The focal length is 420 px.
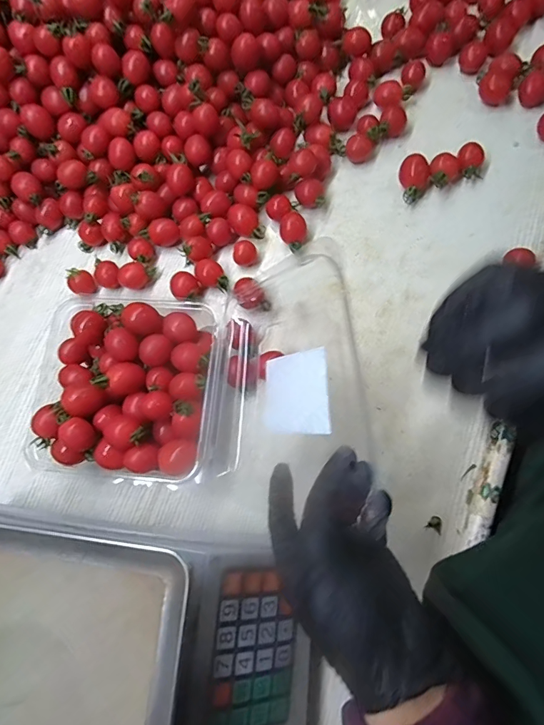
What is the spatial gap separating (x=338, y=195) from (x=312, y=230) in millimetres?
53

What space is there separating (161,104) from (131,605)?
49.5 cm

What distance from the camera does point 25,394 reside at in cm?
46.2

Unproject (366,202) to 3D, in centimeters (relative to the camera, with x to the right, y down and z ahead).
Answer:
(10.3, -17.4, 45.1)

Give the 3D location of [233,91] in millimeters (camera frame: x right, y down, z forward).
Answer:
(-43, -305, 468)

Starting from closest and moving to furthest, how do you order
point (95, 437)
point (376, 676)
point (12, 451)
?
point (376, 676), point (95, 437), point (12, 451)

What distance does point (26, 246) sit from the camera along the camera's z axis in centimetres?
49.9

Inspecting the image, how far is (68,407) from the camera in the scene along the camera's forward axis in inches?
14.38

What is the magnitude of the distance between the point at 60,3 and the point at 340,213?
0.357 metres

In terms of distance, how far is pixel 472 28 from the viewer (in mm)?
462

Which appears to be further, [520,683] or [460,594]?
[460,594]

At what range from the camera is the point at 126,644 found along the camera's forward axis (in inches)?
11.08

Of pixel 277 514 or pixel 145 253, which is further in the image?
pixel 145 253

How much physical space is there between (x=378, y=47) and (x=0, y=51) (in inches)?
15.98

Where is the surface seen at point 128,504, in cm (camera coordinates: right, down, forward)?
(-14.2, 14.0, 41.1)

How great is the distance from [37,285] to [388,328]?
0.407m

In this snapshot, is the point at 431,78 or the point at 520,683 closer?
the point at 520,683

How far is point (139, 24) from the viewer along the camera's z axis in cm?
45.0

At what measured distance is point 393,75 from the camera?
0.491m

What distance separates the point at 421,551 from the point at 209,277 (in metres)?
0.328

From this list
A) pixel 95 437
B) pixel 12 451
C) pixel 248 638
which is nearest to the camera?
pixel 248 638

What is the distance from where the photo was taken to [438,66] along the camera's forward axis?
48.0 centimetres

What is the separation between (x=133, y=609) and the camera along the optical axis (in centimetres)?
28.4
